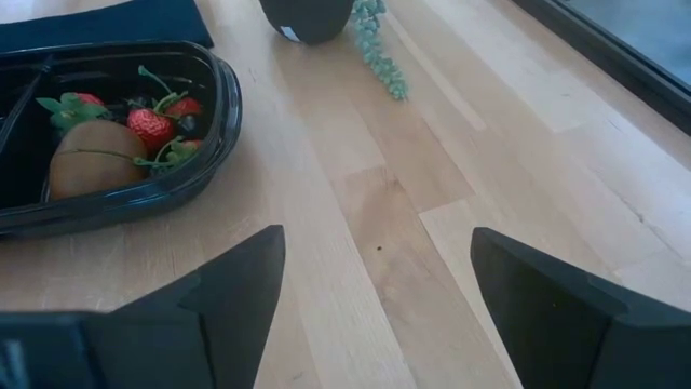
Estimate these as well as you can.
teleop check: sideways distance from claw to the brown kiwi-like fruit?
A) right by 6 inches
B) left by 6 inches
B) left by 6 inches
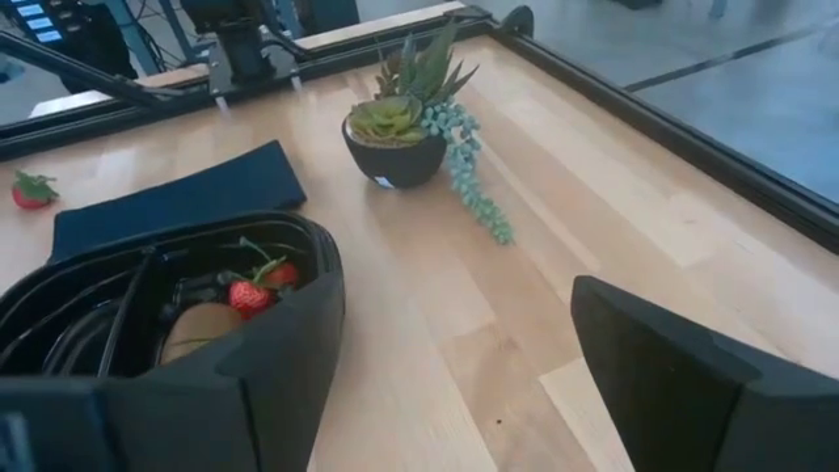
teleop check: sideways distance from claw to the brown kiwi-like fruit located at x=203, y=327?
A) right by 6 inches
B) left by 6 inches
B) left by 6 inches
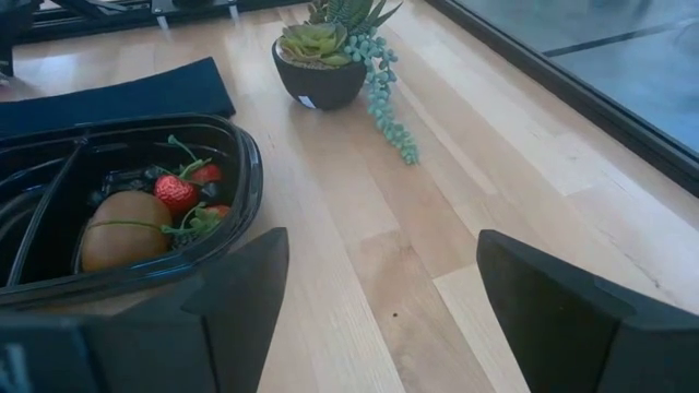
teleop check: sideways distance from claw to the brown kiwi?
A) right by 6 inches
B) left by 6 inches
B) left by 6 inches
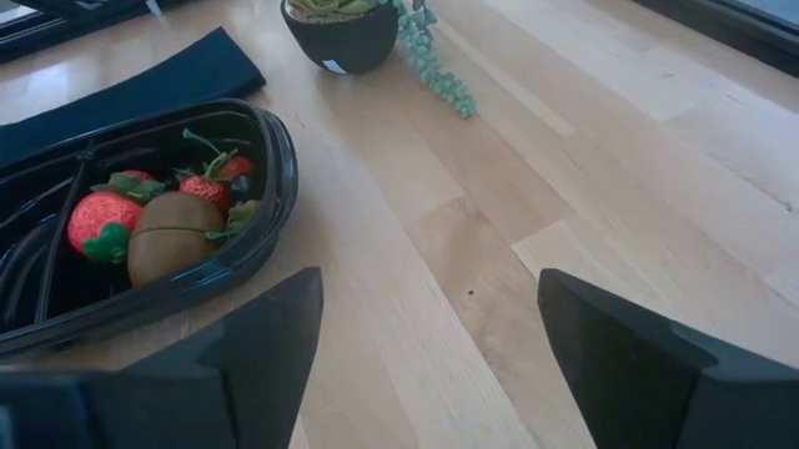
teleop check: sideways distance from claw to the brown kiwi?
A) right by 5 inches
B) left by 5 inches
B) left by 5 inches
